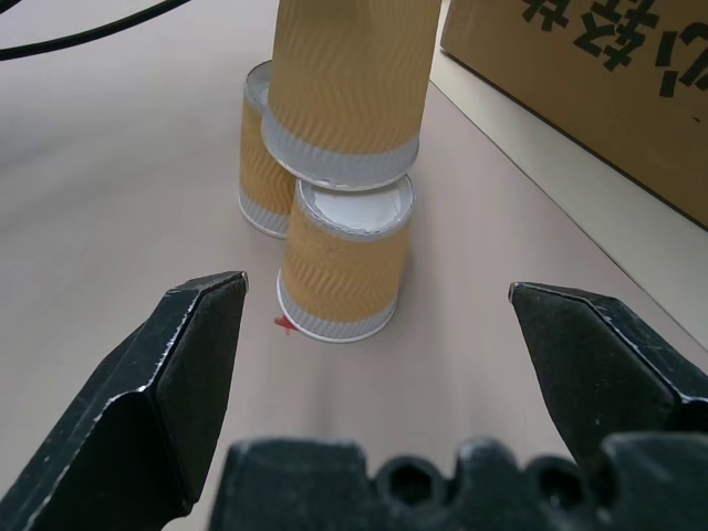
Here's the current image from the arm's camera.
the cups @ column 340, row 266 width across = 6 cm
